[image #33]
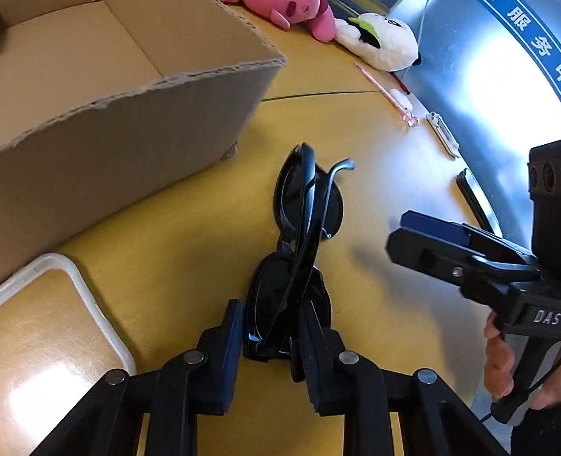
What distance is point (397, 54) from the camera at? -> around 39.0 cm
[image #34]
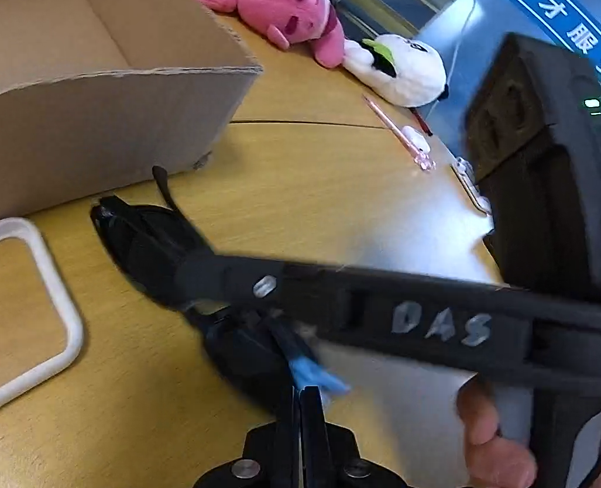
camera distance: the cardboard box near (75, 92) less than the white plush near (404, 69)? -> yep
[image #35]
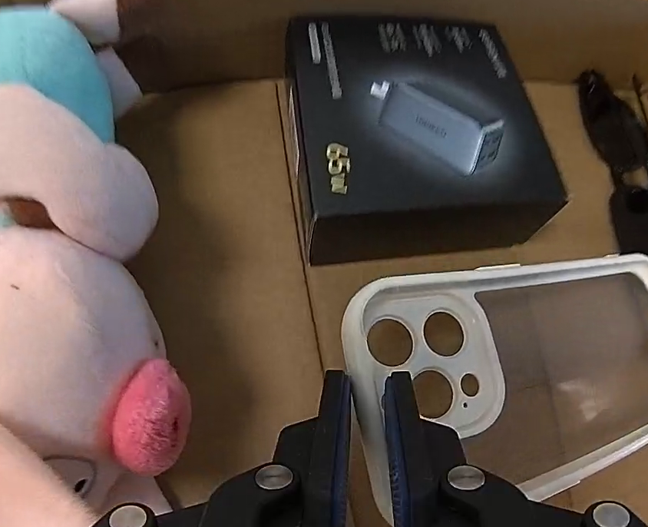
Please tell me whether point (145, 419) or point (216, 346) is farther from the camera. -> point (216, 346)
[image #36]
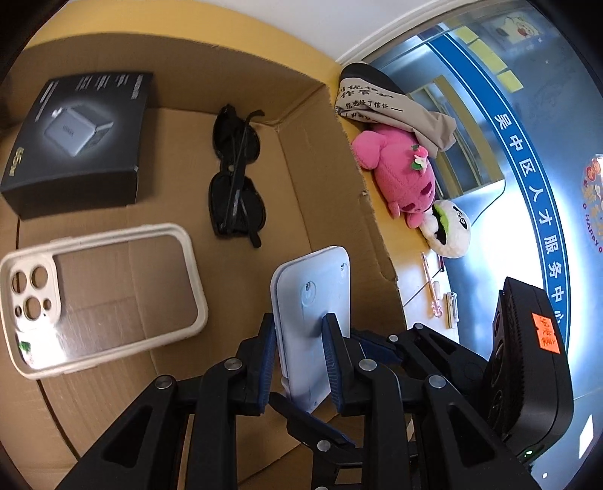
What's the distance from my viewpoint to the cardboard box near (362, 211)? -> around 19.1 cm
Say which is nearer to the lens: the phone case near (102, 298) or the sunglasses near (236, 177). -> the phone case
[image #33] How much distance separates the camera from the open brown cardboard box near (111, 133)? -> around 6.3 cm
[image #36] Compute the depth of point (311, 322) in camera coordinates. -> around 11.6 cm
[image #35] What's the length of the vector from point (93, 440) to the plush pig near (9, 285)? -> around 3.9 cm
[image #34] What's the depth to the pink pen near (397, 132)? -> around 49.6 cm
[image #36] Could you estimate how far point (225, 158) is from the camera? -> around 18.4 cm
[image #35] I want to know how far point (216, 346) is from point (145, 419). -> around 7.1 cm
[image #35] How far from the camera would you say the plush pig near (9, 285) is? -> around 8.5 cm
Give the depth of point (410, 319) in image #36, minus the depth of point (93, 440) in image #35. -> 27.4 cm
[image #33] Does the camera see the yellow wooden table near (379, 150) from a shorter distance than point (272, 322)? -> nope
